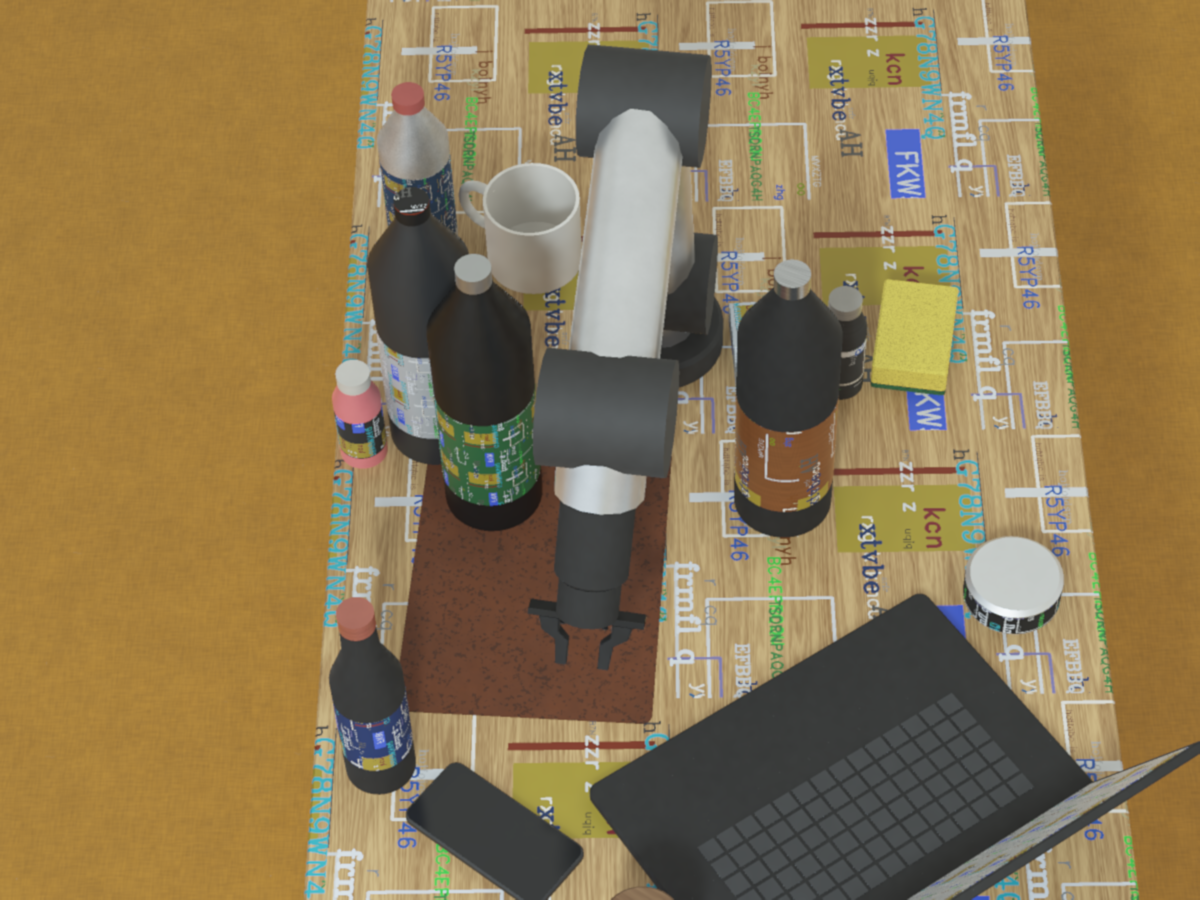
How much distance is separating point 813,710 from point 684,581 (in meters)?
0.178

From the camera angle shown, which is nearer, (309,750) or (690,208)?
(690,208)

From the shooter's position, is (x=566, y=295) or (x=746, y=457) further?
(x=566, y=295)

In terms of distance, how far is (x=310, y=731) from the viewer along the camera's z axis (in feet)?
10.481

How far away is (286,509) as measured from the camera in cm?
338.0

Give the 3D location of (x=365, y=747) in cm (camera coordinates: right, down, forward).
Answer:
(-19.2, 24.3, 231.5)

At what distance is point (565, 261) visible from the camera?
2681 millimetres

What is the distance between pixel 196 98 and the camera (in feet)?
12.436

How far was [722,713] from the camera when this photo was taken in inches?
94.55

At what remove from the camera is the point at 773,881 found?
2.304 meters

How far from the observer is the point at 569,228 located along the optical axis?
2.652 m

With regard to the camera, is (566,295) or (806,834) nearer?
(806,834)

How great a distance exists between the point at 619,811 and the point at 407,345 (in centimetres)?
44.1

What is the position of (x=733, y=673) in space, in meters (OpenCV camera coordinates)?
(0.115, 0.192, 2.439)

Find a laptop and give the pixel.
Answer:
[862,778]

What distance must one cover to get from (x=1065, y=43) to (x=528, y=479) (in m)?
1.588

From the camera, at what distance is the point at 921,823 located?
7.652 ft

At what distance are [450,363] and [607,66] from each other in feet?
0.915
